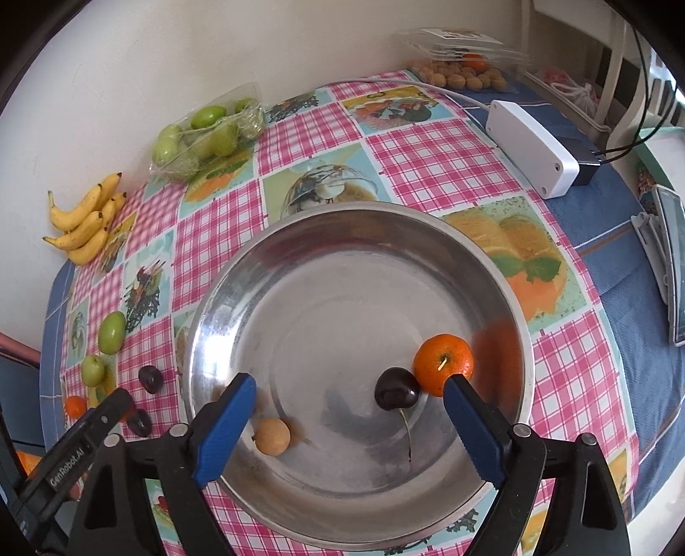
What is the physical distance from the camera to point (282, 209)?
9.74 inches

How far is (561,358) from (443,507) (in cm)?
13.0

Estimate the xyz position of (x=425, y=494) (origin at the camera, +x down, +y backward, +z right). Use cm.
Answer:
(13.4, -11.8, 5.2)

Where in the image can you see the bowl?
(342, 314)

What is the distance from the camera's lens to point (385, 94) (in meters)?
0.308

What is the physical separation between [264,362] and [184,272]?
0.481 ft

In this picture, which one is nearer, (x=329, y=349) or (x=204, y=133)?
(x=329, y=349)

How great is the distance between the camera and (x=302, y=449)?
0.509 ft

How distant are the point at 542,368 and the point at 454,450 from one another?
84 millimetres

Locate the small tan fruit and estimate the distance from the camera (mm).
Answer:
(273, 435), 143 mm

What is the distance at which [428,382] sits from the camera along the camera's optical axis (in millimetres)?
136

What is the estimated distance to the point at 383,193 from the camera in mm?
229

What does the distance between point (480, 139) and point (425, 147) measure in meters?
0.068

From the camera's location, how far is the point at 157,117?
1.008 ft

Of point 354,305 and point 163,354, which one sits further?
point 163,354

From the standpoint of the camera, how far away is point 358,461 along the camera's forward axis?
14.4 cm

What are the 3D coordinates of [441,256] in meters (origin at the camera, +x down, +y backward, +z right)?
(-0.016, -0.172, 0.067)

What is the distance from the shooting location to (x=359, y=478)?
13.9cm

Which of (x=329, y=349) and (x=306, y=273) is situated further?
(x=306, y=273)
